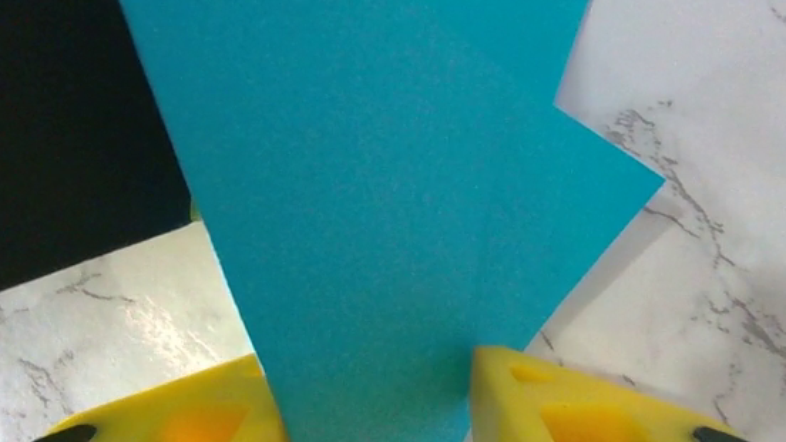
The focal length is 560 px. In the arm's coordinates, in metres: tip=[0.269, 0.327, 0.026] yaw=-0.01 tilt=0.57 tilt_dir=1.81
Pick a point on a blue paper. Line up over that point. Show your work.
Blue paper: at (403, 204)
Going straight down, the gripper lands at: (396, 372)
Error right in the image ≈ 0.005 m
Error up in the image ≈ 0.027 m
Image right, in the arm's axes = (cos(yaw), sin(yaw)) = (cos(-0.01), sin(-0.01)) = (1.000, -0.010)
Image up, in the arm's axes = (-sin(yaw), cos(yaw)) = (0.010, 1.000)
Move = error right × image right + error up × image up = 0.005 × (1.000, -0.010) + 0.027 × (0.010, 1.000) = (0.005, 0.027) m
Target = tip + move = (0.269, 0.327) + (0.005, 0.027) = (0.274, 0.354) m
Distance to move = √(0.005² + 0.027²) = 0.027 m
Lined up already (within 0.02 m)? 0.027 ≥ 0.02, so no
